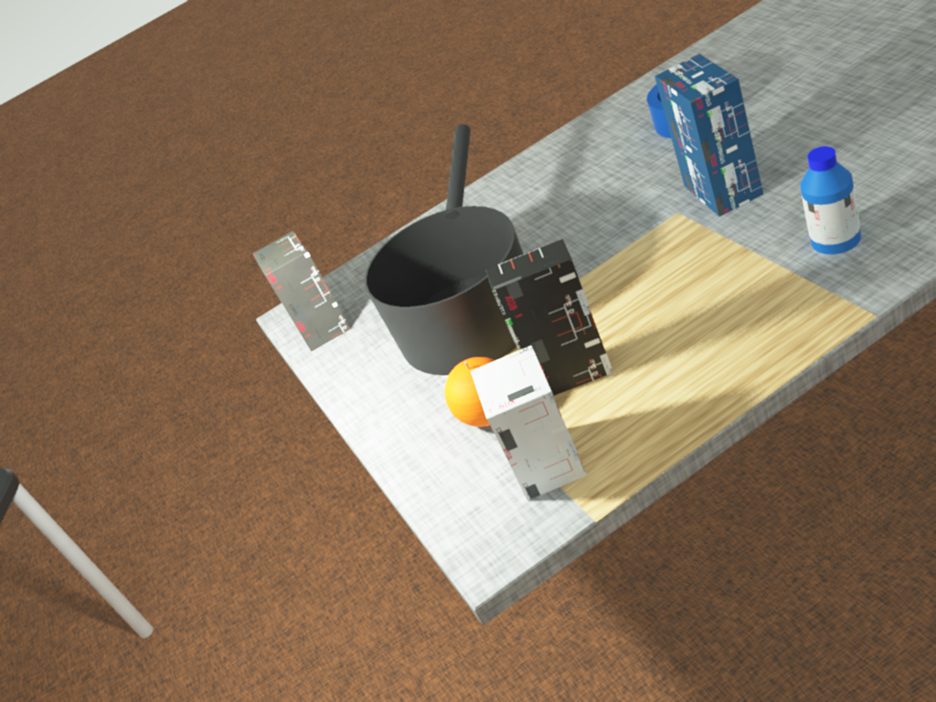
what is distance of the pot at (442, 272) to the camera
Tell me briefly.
It's about 1.45m away.
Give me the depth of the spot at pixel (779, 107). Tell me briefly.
Depth: 1.51m.
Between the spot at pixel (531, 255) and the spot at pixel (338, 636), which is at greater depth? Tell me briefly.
The spot at pixel (338, 636) sits farther back.
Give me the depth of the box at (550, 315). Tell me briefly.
Its depth is about 1.16m.
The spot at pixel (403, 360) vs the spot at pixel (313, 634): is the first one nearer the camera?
Yes
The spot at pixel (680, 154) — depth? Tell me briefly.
I'd estimate 1.40m.
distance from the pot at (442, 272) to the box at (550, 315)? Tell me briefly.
approx 0.32m
